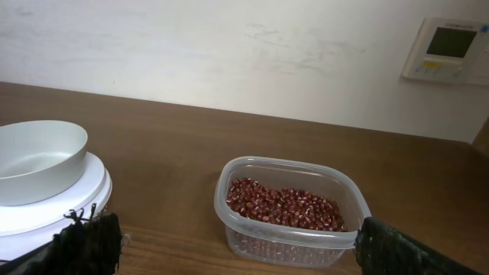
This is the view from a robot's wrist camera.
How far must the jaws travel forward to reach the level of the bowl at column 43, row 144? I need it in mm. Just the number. 215
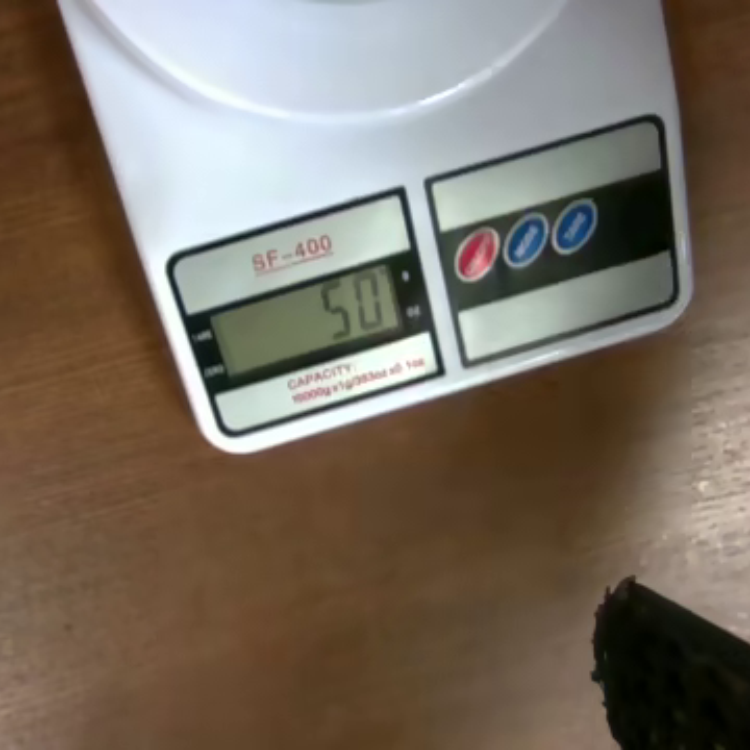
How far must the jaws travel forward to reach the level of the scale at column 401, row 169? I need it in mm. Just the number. 118
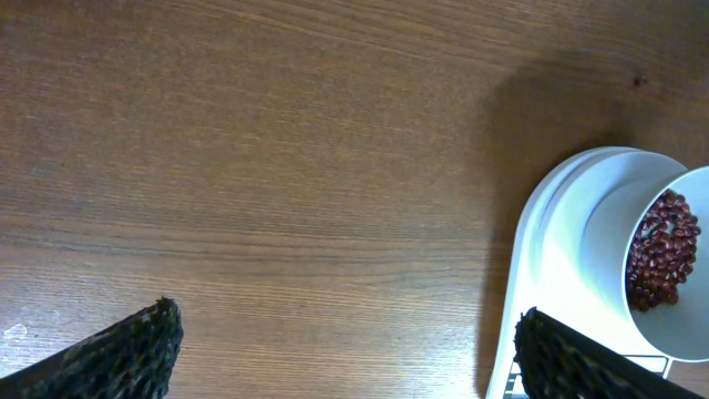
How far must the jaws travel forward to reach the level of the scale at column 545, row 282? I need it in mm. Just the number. 134
